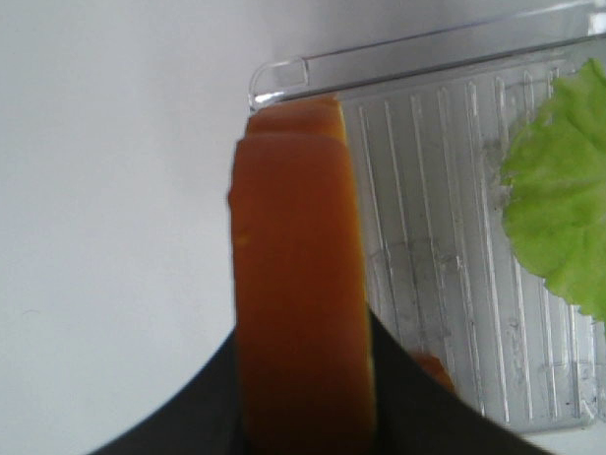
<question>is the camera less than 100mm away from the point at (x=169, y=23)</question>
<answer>no</answer>
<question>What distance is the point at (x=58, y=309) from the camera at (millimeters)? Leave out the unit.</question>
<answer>243</answer>
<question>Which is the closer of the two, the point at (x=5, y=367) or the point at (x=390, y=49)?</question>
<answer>point at (x=390, y=49)</answer>
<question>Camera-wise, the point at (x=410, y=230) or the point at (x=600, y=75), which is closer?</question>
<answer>point at (x=600, y=75)</answer>
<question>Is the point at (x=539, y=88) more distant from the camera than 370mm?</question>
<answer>no</answer>
